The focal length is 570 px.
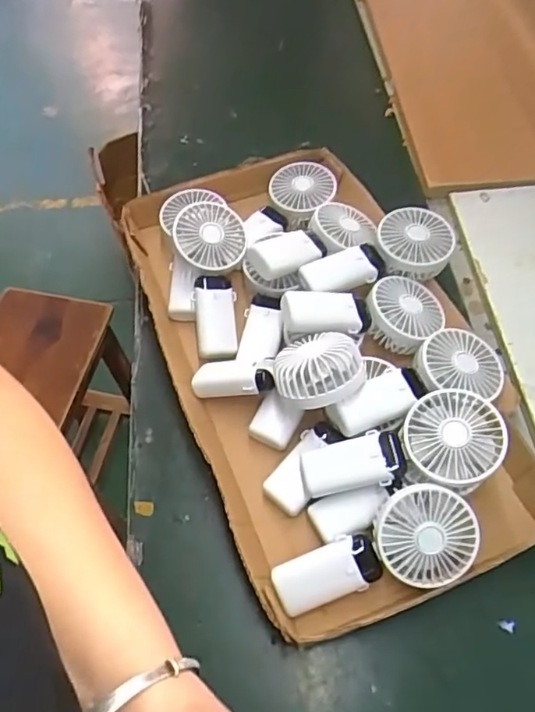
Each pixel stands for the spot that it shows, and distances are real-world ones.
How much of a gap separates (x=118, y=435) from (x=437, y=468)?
93.1 cm

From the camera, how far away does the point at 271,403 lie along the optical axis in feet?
1.914

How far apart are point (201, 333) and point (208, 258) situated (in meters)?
0.091

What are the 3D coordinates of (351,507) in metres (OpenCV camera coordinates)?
(0.080, 0.145, 0.543)

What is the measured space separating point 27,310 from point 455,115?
43.91 inches

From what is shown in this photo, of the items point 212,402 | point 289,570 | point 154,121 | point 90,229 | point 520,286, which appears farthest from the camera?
point 90,229

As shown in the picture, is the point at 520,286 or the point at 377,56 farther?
the point at 377,56

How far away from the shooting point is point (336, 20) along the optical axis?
93.2 cm

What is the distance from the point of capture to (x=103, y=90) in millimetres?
1980

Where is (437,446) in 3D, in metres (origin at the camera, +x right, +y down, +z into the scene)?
(0.152, 0.081, 0.508)

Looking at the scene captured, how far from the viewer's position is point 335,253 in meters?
0.653

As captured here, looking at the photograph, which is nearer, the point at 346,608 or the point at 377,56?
the point at 346,608

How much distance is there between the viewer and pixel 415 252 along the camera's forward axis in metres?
0.648

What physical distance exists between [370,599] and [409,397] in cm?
18.9

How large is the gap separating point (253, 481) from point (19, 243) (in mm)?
1409

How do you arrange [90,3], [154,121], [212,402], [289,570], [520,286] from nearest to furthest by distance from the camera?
1. [289,570]
2. [212,402]
3. [520,286]
4. [154,121]
5. [90,3]

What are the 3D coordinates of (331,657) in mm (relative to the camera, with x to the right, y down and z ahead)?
(56, 267, 501)

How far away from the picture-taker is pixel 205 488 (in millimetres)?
593

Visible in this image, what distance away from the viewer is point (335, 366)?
539 mm

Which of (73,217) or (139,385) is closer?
(139,385)

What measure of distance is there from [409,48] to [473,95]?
0.713 feet

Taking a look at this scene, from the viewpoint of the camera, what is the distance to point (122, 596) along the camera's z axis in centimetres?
27.4

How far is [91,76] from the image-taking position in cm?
202.5
